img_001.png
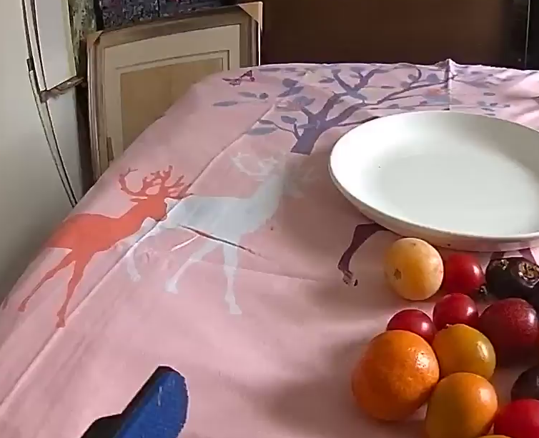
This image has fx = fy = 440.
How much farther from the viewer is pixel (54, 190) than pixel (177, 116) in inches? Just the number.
31.6

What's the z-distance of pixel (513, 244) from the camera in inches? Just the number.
11.3

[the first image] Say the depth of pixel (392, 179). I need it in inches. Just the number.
16.6

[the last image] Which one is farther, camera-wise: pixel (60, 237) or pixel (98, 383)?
pixel (60, 237)

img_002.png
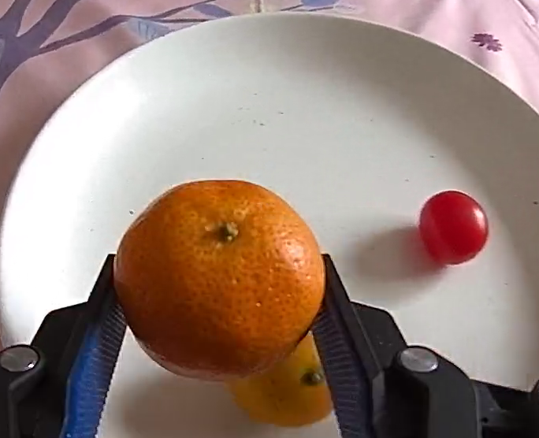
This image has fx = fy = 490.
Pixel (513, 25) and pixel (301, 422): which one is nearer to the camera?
pixel (301, 422)

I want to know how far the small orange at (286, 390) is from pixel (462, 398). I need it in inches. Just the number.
2.6

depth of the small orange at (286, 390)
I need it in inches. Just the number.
5.2

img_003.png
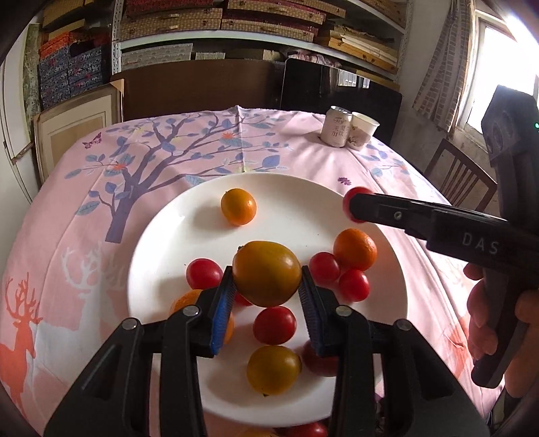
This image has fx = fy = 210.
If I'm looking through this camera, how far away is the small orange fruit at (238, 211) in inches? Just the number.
8.3

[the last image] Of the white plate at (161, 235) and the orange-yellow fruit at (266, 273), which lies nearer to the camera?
orange-yellow fruit

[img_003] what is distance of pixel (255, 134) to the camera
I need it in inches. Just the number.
16.8

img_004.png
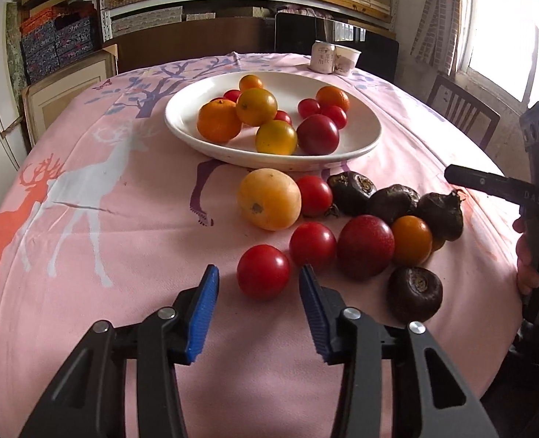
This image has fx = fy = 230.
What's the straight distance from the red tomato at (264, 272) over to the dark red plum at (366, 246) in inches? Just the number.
2.4

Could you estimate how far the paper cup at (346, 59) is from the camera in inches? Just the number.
18.5

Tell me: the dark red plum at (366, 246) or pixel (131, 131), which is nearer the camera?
dark red plum at (366, 246)

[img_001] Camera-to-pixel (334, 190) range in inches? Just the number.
16.6

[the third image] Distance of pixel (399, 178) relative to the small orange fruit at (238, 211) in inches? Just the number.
15.0

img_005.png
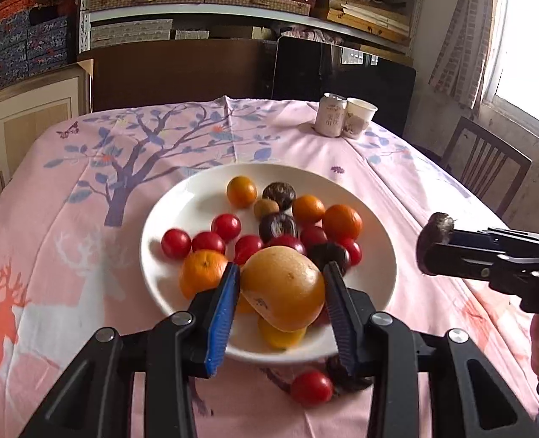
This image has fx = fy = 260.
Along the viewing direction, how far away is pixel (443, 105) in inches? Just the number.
48.9

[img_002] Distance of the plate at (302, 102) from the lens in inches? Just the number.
9.6

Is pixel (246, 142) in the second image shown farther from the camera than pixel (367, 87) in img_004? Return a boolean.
false

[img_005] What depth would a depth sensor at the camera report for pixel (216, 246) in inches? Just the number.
9.2

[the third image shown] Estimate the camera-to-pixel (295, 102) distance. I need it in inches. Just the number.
40.0

